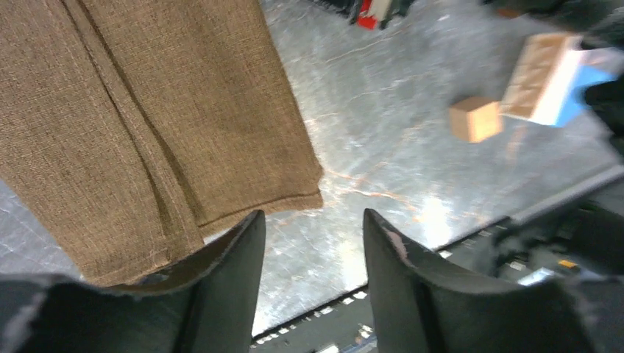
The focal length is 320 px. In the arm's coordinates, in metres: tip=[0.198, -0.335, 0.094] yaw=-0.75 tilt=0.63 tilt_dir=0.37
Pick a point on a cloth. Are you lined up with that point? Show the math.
Cloth: at (154, 141)
Spot straight below the gripper: (278, 169)
Gap right in the picture ~ -0.075 m
Gap up in the picture ~ 0.026 m
Picture right, in the arm's axes = (cos(yaw), sin(yaw)) = (cos(-0.75), sin(-0.75)) = (0.732, -0.682)
Picture up, in the arm's axes = (-sin(yaw), cos(yaw)) = (0.682, 0.732)
Move = gap right * picture right + gap up * picture up = -0.075 * (0.732, -0.682) + 0.026 * (0.682, 0.732) = (-0.037, 0.070) m
New position = tip + move = (0.198, -0.335) + (-0.037, 0.070) = (0.161, -0.265) m
Length of the move = sqrt((-0.037)**2 + 0.070**2) = 0.079 m
Lined up (within 0.02 m)? 0.079 >= 0.02, so no
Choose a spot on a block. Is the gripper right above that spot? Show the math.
Block: at (475, 117)
Spot straight below the gripper: (278, 169)
Gap right in the picture ~ 0.139 m
Gap up in the picture ~ 0.034 m
Picture right, in the arm's axes = (cos(yaw), sin(yaw)) = (cos(-0.75), sin(-0.75)) = (0.732, -0.682)
Picture up, in the arm's axes = (-sin(yaw), cos(yaw)) = (0.682, 0.732)
Move = gap right * picture right + gap up * picture up = 0.139 * (0.732, -0.682) + 0.034 * (0.682, 0.732) = (0.125, -0.070) m
New position = tip + move = (0.198, -0.335) + (0.125, -0.070) = (0.323, -0.405) m
Length of the move = sqrt(0.125**2 + (-0.070)**2) = 0.143 m
Lined up (within 0.02 m)? 0.143 >= 0.02, so no
